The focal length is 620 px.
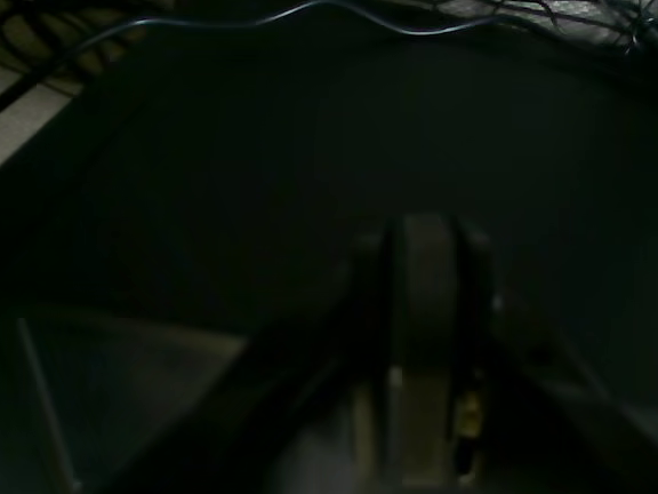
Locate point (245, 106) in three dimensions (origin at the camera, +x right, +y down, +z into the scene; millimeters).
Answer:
(-52, -89, 420)

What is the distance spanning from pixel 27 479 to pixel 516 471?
0.356m

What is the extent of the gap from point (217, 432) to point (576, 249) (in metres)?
0.293

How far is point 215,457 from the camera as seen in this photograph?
0.068 metres

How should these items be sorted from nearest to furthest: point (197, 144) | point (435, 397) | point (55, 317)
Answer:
point (435, 397) → point (55, 317) → point (197, 144)

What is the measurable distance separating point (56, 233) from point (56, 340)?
0.051 m

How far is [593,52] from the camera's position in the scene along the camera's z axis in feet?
1.925

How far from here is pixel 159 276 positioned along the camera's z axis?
0.285 metres

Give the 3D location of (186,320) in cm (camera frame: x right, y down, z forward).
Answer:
(-5.8, 3.1, 26.6)

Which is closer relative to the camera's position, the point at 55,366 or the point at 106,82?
the point at 55,366

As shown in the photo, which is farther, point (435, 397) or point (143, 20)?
point (143, 20)

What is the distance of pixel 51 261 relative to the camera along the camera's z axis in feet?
0.942

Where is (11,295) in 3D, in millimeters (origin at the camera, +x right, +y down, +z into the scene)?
(-127, 21, 271)

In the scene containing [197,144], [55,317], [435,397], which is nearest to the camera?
[435,397]

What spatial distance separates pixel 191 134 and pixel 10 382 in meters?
0.166

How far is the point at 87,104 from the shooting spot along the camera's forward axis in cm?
40.4

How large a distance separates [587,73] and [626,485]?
553 millimetres

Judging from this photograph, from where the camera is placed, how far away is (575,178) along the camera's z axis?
385 mm

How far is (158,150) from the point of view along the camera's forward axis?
1.209ft

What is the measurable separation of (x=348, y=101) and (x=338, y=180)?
0.102 metres

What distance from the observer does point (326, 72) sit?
0.477 m

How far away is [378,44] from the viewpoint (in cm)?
53.7

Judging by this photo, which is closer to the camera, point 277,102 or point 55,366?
point 55,366
